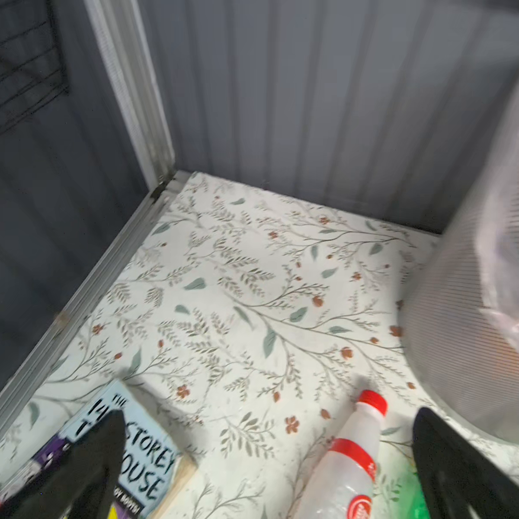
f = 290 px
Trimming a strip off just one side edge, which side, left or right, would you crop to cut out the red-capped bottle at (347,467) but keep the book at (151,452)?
right
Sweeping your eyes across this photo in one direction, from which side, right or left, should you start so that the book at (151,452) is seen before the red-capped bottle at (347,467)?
left
